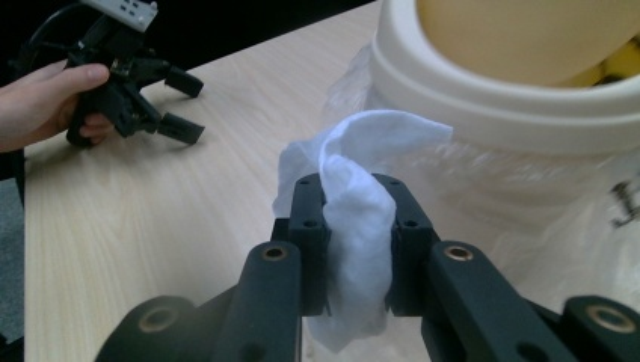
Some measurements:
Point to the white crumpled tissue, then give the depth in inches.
<355, 227>, 3.1 inches
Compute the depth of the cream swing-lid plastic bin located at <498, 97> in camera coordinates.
The camera sees the cream swing-lid plastic bin located at <498, 97> at a depth of 4.5 inches.
